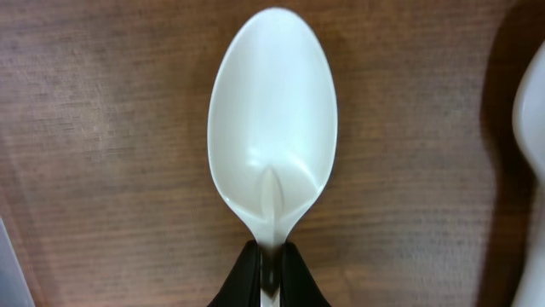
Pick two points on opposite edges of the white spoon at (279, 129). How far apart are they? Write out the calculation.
True size ≈ 4.0 cm
Edge pixels: (208, 129), (336, 129)
Size in the image = 336 − 208 = 128 px
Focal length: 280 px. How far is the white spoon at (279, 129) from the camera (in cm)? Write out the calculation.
Distance = focal length × true size / size in the image = 280 × 4.0 / 128 = 8.8 cm
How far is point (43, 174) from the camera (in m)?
0.093
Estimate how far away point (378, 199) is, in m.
0.094
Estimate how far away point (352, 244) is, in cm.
9.7
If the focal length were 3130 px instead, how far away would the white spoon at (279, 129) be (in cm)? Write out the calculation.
Distance = focal length × true size / size in the image = 3130 × 4.0 / 128 = 97.8 cm
